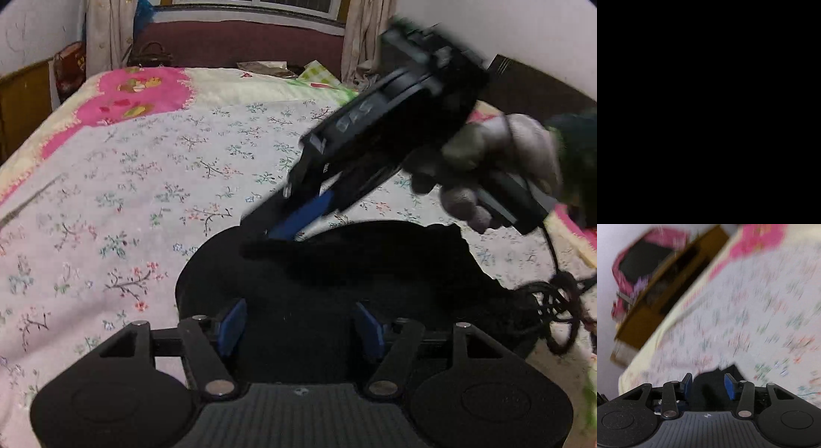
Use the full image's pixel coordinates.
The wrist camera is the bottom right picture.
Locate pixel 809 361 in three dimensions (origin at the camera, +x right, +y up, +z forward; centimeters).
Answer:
(14.3, -3.3, 13.6)

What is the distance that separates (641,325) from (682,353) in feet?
2.134

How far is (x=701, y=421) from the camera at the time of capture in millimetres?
47

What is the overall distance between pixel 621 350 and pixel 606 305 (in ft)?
1.615

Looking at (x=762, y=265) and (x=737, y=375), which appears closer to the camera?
(x=737, y=375)

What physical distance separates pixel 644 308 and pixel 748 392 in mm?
889

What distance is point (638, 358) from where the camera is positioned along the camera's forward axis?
476 millimetres

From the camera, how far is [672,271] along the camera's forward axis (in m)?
0.841

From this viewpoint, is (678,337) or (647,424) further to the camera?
(678,337)

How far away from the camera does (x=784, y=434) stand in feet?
0.107

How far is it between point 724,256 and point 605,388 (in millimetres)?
1863

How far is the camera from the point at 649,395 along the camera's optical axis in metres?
0.069

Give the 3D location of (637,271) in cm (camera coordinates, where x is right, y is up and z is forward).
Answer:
(-62.1, 57.1, 88.3)

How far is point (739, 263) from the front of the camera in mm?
393

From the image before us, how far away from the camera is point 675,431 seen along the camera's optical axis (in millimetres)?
38

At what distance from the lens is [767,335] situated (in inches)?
8.07

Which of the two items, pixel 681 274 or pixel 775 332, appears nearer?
pixel 775 332
